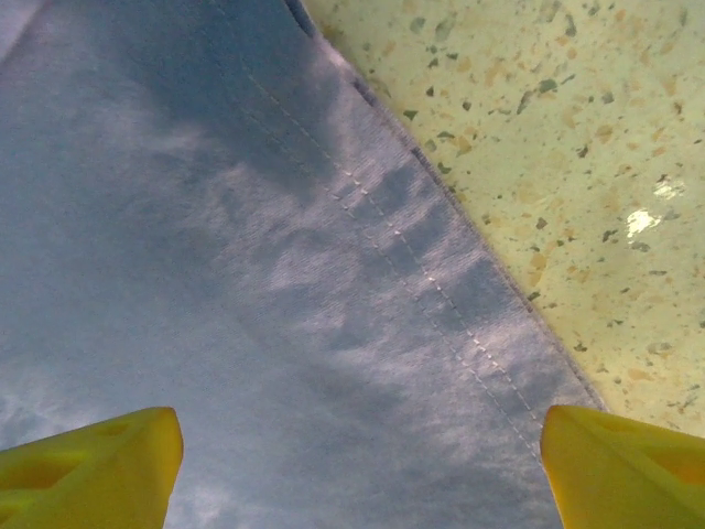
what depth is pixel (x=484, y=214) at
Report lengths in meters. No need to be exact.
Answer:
0.10
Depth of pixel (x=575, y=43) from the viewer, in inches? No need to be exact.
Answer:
3
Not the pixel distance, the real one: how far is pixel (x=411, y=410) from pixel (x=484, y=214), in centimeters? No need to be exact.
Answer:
6
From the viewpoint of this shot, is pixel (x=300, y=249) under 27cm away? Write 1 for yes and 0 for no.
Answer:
1
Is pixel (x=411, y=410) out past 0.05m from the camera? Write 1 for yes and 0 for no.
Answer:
1
